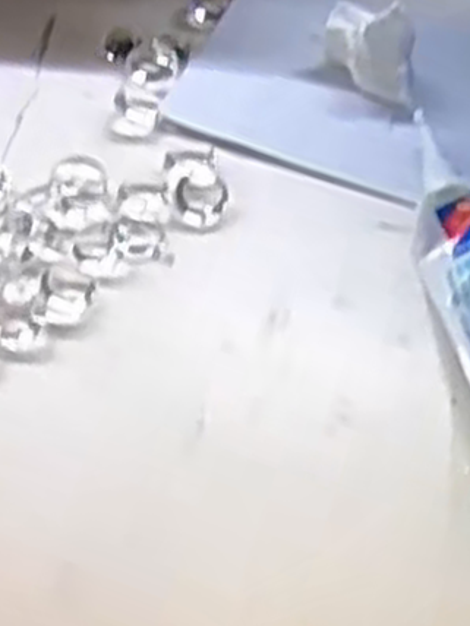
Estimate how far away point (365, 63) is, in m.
0.482
